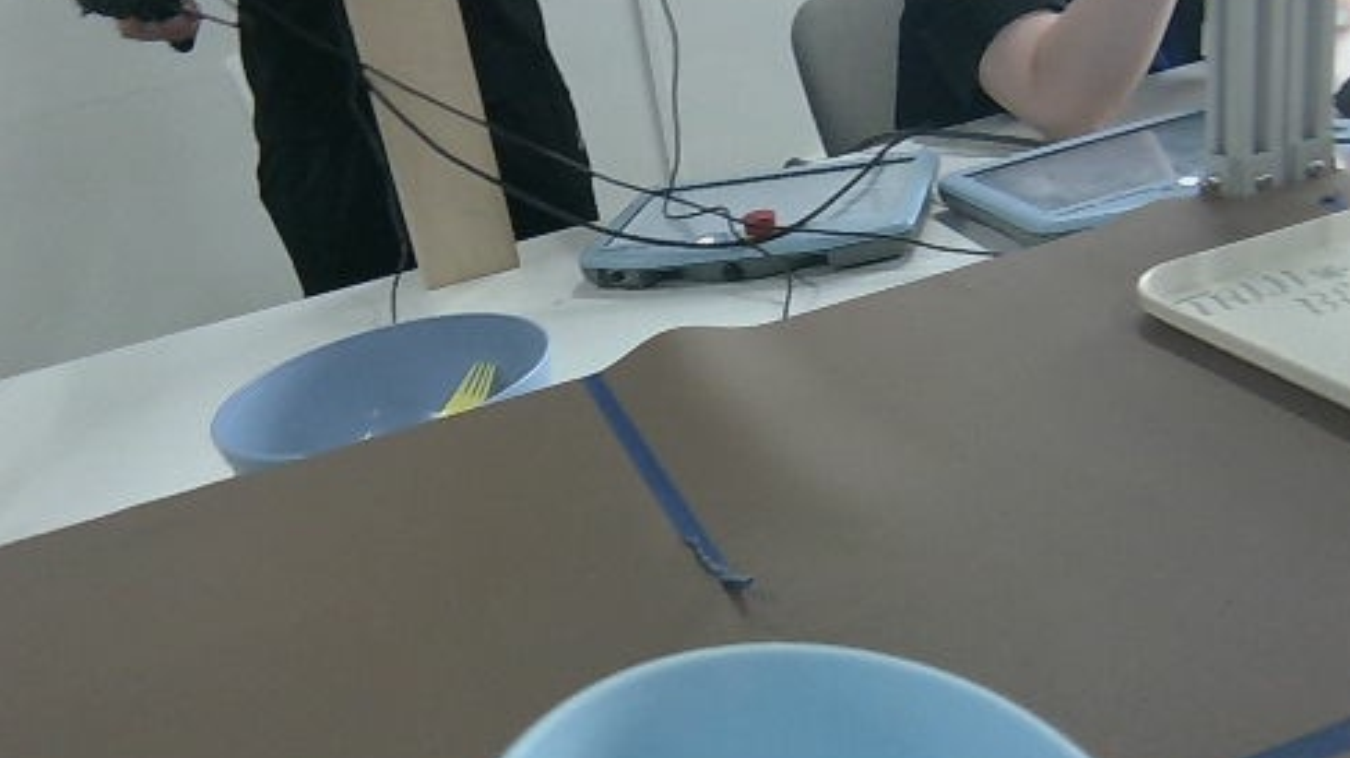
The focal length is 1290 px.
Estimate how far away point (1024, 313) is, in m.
0.627
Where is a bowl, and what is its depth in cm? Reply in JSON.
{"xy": [372, 383], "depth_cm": 80.9}
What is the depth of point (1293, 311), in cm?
56.9
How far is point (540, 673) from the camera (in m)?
0.433
